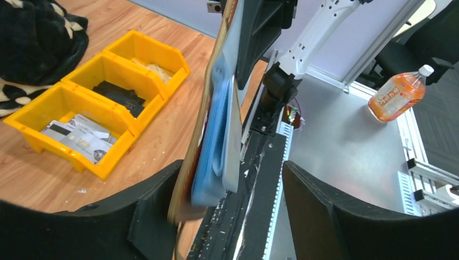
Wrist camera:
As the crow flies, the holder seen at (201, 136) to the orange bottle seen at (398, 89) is 0.802 metres.
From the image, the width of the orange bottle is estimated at 0.110 metres.
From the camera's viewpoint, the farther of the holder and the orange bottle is the orange bottle.
